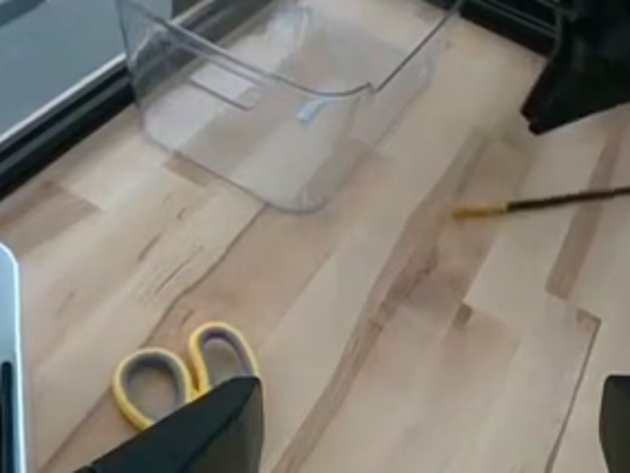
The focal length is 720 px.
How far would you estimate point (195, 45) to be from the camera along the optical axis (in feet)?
1.40

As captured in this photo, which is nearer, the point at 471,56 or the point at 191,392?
the point at 191,392

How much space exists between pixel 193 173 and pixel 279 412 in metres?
0.19

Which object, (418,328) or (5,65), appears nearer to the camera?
(418,328)

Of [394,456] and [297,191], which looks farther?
[297,191]

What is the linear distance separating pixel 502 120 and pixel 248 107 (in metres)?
0.25

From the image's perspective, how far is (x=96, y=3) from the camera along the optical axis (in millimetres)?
2122

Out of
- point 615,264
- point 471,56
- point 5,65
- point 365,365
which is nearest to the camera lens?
point 365,365

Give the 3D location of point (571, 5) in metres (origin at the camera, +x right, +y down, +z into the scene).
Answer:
(0.177, -0.159, 0.487)

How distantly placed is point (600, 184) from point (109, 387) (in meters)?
0.40

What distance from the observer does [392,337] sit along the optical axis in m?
0.43

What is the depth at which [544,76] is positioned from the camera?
1.708 ft

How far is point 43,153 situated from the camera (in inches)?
18.66

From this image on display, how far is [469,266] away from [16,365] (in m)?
0.29

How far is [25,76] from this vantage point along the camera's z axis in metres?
1.87

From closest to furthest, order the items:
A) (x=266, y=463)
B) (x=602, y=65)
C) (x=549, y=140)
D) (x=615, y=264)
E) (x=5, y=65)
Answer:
1. (x=266, y=463)
2. (x=602, y=65)
3. (x=615, y=264)
4. (x=549, y=140)
5. (x=5, y=65)

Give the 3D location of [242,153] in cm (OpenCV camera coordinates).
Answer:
(-4.6, -5.3, 47.1)

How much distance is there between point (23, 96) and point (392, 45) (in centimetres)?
142.2

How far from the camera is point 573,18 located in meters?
0.49

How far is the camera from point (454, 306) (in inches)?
17.75

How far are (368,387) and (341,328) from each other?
43 mm

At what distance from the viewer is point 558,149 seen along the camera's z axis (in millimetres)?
578

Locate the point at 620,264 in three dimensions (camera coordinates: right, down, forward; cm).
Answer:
(22.0, 2.0, 49.9)
